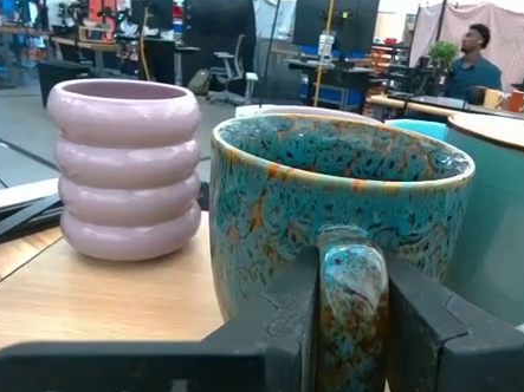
**Which of the dark teal-glazed mug at [336, 184] and the ribbed lavender mug at [127, 121] is at the greater distance from the camera?**
ribbed lavender mug

**Now find how far the ribbed lavender mug at [127, 121] is from the dark teal-glazed mug at [336, 184]. Use cm. Number only.**
16

**How long is the ribbed lavender mug at [127, 121], as best you can tell? Use cm. Number only.**
12

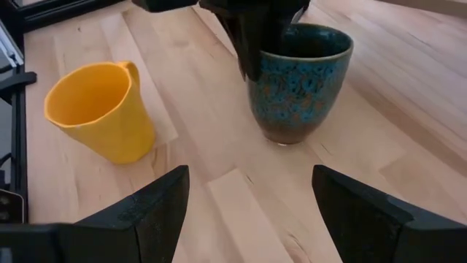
**How long is the dark speckled teal mug, as best you can tell? Use cm. Number only.**
13

